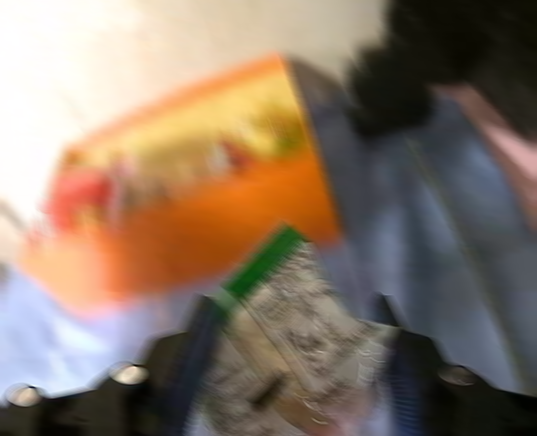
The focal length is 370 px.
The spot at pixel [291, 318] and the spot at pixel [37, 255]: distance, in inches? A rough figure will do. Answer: 13 inches
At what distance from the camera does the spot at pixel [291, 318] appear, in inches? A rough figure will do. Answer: 4 inches
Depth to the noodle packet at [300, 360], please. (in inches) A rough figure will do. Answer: 4 inches
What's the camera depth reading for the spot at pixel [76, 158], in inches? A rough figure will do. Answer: 19 inches
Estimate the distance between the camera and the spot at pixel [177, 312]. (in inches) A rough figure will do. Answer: 14 inches
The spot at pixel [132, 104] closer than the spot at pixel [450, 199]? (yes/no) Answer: no
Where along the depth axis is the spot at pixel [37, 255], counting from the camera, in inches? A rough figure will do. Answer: 13 inches
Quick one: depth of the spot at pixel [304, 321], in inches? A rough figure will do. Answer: 4 inches
